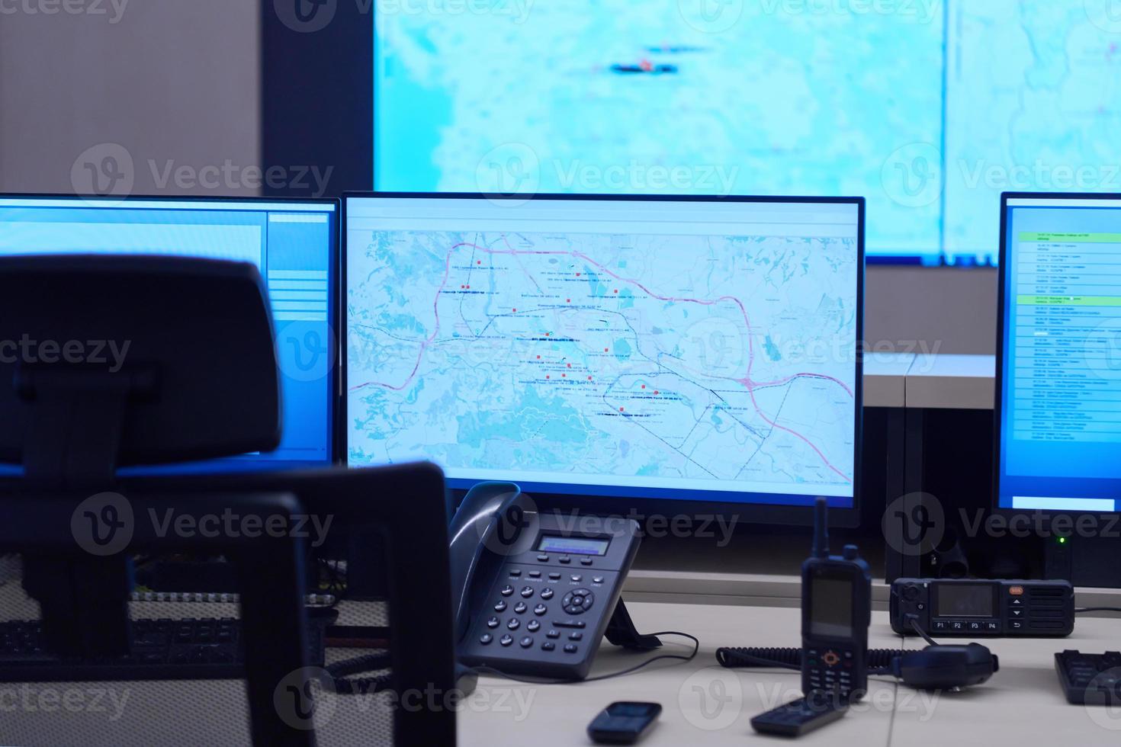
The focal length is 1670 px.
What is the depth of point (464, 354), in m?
1.77
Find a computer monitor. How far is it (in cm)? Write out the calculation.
Location: (610, 345)
Opposite edges: (350, 322), (856, 372)
Apparent span = √((856 - 350)² + (372 - 322)²) = 508 px
True span ≈ 53.2 cm
Depth = focal length · true span / apparent span = 1670 · 53.2 / 508 = 174.9 cm
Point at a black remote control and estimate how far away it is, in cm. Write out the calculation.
Location: (799, 716)
Opposite edges: (751, 727), (848, 704)
Apparent span = √((848 - 751)² + (727 - 704)²) = 100 px
True span ≈ 8.7 cm
Depth = focal length · true span / apparent span = 1670 · 8.7 / 100 = 145.3 cm
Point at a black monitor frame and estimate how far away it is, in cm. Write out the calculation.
Location: (653, 505)
Opposite edges: (345, 236), (860, 474)
Apparent span = √((860 - 345)² + (474 - 236)²) = 567 px
True span ≈ 58.9 cm
Depth = focal length · true span / apparent span = 1670 · 58.9 / 567 = 173.5 cm
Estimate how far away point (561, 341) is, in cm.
174.6
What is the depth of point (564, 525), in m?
1.73
